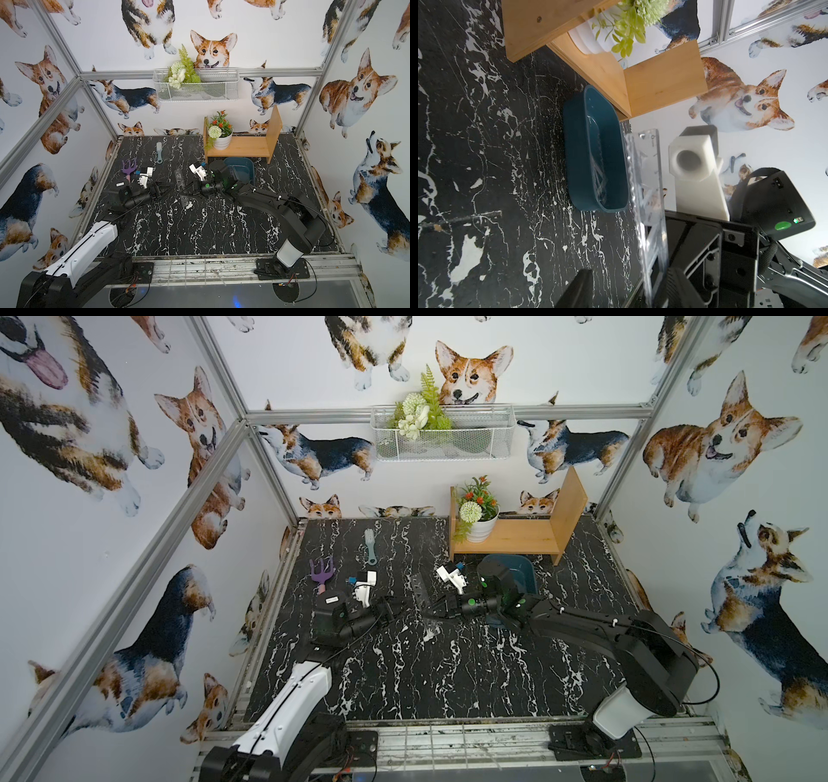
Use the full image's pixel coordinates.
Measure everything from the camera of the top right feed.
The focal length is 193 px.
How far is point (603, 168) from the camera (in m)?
0.493
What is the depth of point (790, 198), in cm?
21.2
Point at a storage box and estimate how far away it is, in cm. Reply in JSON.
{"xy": [571, 143], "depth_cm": 36.0}
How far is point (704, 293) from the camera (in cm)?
17.3
